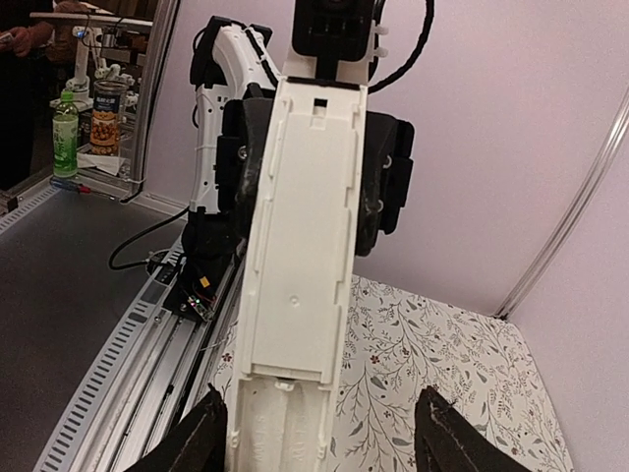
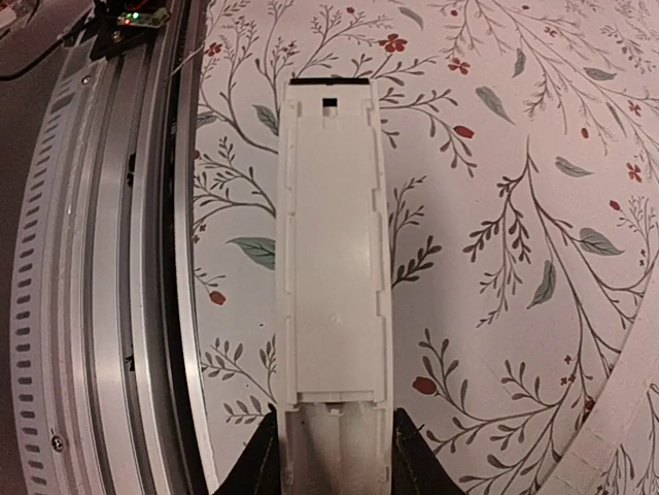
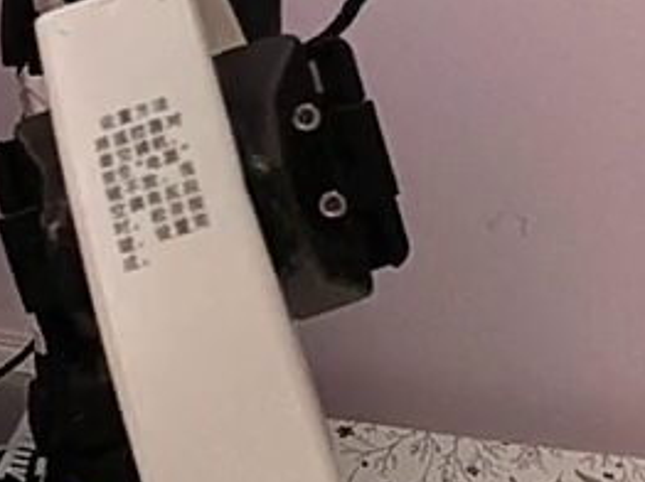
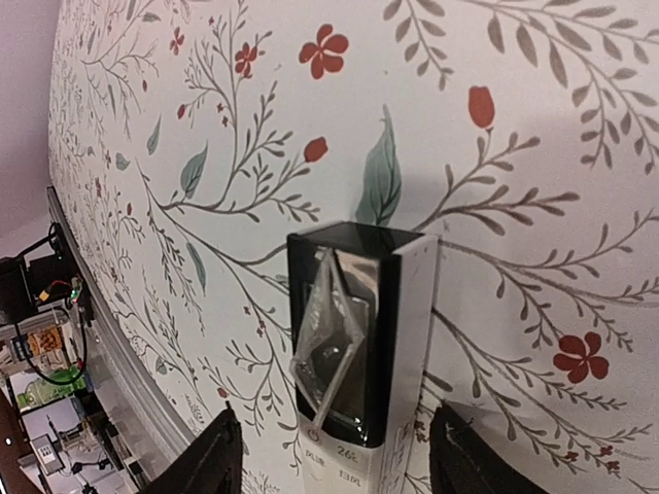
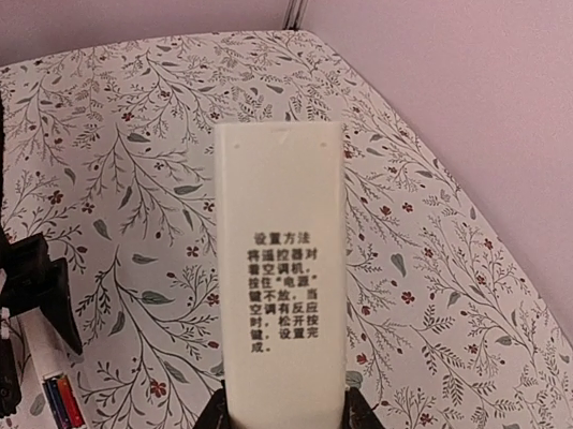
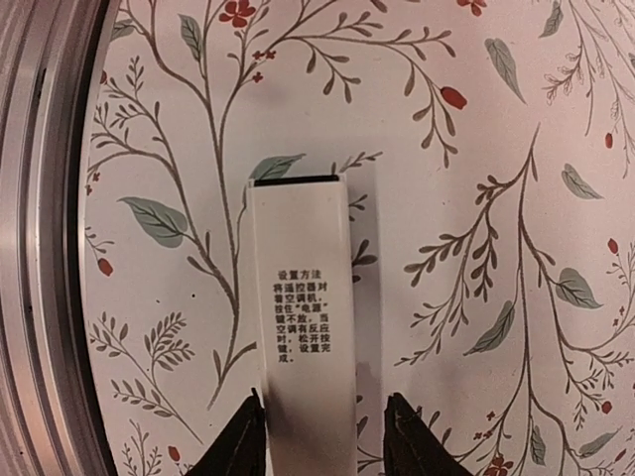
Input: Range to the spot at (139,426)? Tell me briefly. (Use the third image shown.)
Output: 12.0 cm, roughly.
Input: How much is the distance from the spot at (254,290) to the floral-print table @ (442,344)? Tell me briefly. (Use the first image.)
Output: ~65.5 cm
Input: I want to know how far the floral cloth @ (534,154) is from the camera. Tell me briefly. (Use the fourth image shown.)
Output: It's 6.4 cm away.
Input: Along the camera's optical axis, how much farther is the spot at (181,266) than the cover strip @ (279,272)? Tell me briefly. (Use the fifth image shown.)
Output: 28.3 cm, approximately.
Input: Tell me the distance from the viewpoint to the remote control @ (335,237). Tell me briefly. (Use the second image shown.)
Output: The camera is 8.5 cm from the remote control @ (335,237).
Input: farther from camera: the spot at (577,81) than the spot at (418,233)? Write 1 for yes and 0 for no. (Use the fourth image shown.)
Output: 0
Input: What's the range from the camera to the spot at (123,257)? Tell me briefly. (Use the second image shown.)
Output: 17.5 cm or so.
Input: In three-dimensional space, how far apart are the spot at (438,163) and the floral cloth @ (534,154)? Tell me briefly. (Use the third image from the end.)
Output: About 2.3 cm, straight-line.
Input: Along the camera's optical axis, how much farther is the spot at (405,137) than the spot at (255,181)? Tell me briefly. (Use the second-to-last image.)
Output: 52.3 cm behind.
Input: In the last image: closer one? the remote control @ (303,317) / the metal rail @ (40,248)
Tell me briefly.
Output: The remote control is closest.
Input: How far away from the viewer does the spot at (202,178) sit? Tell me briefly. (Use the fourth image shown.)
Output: Roughly 14.1 cm from the viewpoint.
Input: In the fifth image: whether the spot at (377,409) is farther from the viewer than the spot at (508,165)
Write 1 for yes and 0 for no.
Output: 0
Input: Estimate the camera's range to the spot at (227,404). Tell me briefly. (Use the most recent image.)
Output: Roughly 11.9 cm.
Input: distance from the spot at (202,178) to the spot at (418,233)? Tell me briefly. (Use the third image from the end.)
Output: Around 9.9 cm.
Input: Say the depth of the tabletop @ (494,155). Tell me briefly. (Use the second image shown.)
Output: 17.1 cm or so.
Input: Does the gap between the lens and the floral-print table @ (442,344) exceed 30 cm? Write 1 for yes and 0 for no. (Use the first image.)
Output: 1
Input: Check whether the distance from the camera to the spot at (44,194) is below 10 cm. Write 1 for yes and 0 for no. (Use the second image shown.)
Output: 0
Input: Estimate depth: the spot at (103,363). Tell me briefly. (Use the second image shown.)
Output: That's 15.6 cm.
